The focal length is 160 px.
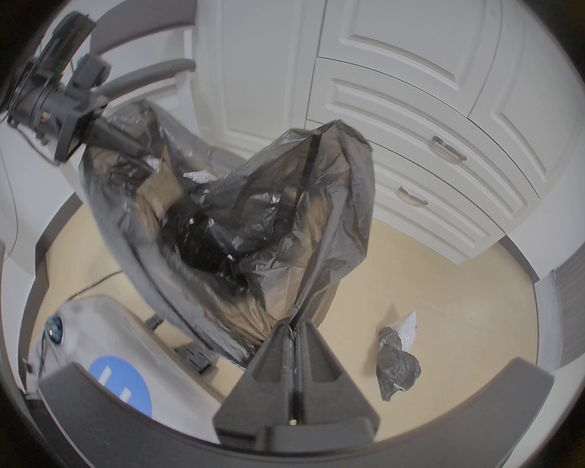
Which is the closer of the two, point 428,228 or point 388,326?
point 388,326

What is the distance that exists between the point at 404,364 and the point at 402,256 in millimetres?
365

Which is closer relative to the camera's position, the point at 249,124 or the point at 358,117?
the point at 358,117

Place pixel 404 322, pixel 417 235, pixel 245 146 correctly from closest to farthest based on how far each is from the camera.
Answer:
1. pixel 404 322
2. pixel 417 235
3. pixel 245 146

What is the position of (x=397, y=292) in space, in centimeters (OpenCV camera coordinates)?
(32.8, 18.0, 43.1)

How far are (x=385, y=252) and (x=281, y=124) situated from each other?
55.9 cm

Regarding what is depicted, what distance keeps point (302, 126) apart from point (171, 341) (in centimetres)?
70.1

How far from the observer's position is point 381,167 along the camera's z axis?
0.431m

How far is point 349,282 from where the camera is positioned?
435 millimetres

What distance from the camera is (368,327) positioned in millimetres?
367

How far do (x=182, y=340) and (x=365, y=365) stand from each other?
1.484 feet

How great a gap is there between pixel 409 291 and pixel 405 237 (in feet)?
0.721

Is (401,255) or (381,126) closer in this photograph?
(381,126)

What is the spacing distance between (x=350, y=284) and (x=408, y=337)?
0.207 metres

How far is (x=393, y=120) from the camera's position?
318 millimetres

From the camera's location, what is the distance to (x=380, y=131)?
356mm

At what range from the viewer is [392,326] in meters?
0.334

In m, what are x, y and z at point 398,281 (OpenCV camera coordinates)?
(0.342, 0.151, 0.452)

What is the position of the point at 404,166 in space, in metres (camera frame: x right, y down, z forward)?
(0.326, -0.197, 0.390)

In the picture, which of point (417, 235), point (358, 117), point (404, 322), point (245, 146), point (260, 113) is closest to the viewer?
point (404, 322)

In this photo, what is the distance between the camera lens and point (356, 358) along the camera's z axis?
32.1 centimetres

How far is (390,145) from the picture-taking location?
369 mm

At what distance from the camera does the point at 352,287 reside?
42.7 cm
